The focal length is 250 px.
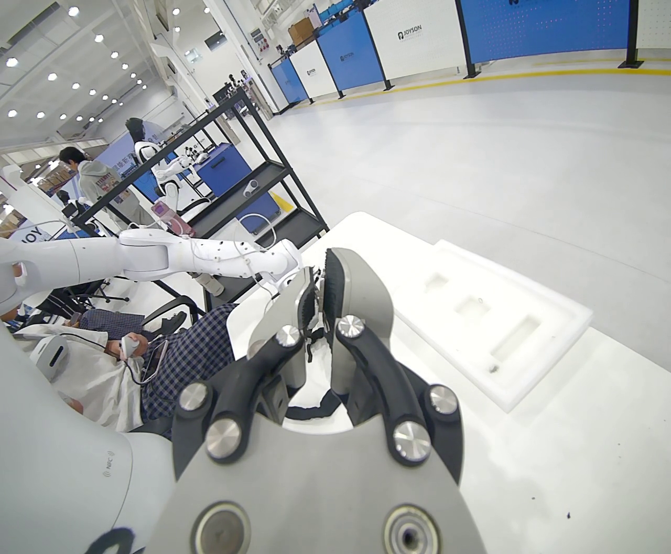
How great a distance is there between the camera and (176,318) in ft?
5.62

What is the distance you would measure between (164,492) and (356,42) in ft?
15.69

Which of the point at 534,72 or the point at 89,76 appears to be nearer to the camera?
the point at 534,72

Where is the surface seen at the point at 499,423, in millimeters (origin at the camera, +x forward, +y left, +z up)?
(358, -266, -245)

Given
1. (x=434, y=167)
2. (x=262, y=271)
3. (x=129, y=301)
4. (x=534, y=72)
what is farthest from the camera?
(x=129, y=301)

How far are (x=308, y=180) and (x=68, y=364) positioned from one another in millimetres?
2557

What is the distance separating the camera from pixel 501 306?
439 millimetres

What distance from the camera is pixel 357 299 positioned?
0.10 metres

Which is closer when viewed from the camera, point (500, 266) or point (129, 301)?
point (500, 266)

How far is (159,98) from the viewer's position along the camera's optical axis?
18.220ft

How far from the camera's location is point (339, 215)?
2.04 metres

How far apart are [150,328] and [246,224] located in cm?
125.5

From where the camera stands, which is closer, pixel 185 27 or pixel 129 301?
pixel 129 301

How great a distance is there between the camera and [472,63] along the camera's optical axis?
2618mm

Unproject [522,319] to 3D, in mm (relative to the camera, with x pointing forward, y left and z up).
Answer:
(408, -336, -96)

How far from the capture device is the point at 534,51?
2.09 meters

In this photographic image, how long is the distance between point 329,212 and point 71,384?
1.84 m

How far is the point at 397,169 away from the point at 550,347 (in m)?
2.00

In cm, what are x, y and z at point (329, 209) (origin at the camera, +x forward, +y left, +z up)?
(218.3, -1.5, 48.2)

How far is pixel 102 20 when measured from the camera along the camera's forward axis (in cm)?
385.7

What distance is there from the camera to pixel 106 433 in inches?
14.82

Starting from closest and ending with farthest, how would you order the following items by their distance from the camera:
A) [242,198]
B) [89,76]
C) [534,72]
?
[242,198] < [534,72] < [89,76]

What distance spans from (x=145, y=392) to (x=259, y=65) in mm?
6687
